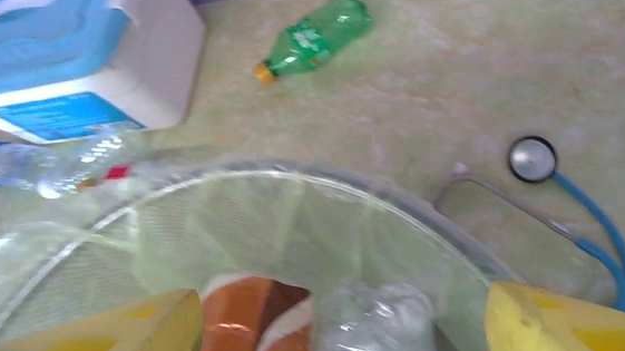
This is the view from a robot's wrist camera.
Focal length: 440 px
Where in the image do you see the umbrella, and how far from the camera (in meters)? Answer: No umbrella in view, so I can't say.
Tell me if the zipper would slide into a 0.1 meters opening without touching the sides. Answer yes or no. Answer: I'd need a view that shows the zipper, and this one doesn't.
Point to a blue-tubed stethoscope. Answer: <531, 159>
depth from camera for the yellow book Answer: There isn't a yellow book in this view.
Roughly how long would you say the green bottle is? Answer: 0.162 meters
